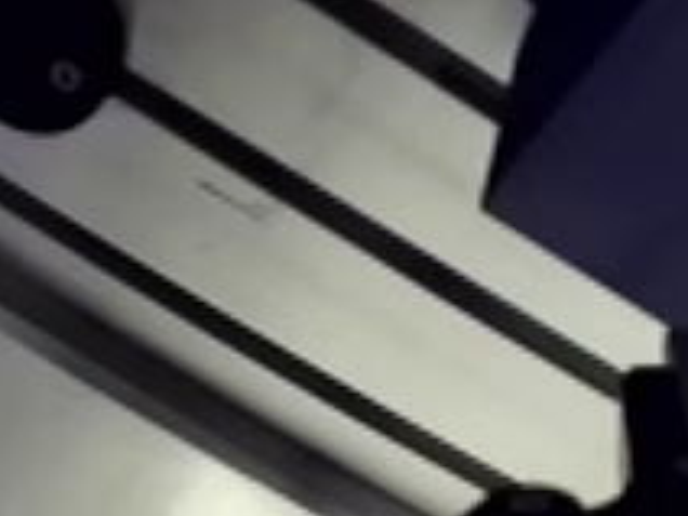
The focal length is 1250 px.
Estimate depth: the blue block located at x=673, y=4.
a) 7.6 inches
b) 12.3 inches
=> a) 7.6 inches
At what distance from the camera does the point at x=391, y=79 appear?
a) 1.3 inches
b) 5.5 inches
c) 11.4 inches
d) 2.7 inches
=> c) 11.4 inches
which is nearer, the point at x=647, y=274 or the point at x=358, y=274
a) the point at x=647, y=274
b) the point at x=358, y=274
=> a) the point at x=647, y=274
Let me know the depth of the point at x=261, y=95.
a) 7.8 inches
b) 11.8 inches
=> b) 11.8 inches
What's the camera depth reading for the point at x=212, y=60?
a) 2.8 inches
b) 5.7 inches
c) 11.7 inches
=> c) 11.7 inches
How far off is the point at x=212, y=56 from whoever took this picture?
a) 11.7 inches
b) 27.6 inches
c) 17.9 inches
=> a) 11.7 inches
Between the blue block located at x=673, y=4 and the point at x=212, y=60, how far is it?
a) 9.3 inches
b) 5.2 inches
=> b) 5.2 inches
